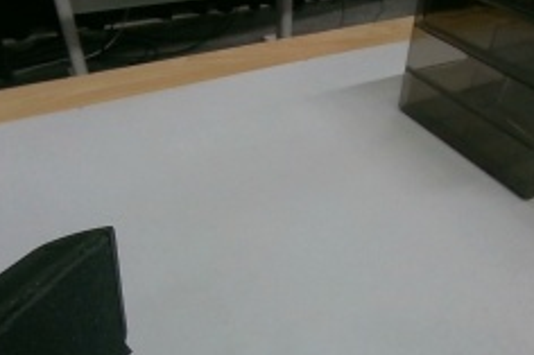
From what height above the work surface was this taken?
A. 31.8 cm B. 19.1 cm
B
